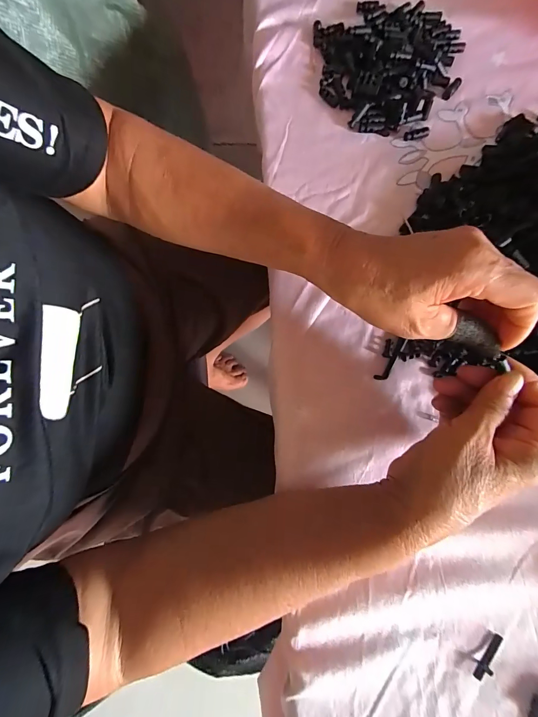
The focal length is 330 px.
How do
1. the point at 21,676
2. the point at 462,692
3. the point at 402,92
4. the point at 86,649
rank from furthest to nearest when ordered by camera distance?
the point at 402,92 > the point at 462,692 > the point at 86,649 > the point at 21,676

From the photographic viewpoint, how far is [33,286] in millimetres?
215

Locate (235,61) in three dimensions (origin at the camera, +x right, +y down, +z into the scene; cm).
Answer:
(-7.5, -66.4, 74.7)

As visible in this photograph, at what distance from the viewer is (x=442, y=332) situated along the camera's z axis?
0.221m

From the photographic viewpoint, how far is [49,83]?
0.717 feet

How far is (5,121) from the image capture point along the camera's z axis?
0.195m

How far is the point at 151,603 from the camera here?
0.224 metres

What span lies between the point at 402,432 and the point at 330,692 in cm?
20.6

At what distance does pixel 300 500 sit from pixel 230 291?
11.98 inches

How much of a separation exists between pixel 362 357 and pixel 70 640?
0.935ft

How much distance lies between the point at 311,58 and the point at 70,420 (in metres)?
0.444

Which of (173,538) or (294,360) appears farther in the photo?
(294,360)

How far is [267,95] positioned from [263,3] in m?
0.136

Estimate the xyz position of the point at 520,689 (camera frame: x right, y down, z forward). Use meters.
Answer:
(0.190, 0.251, 0.253)

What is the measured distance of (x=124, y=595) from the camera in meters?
0.232

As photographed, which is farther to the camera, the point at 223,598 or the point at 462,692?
the point at 462,692

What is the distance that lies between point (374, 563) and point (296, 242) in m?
0.215

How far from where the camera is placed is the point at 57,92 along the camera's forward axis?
0.221 metres

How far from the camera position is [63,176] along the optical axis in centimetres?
24.2

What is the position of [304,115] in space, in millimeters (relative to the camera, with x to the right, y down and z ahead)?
(38, -260, 357)

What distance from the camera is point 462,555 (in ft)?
0.883

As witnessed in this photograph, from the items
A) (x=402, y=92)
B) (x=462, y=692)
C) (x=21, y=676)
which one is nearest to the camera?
(x=21, y=676)
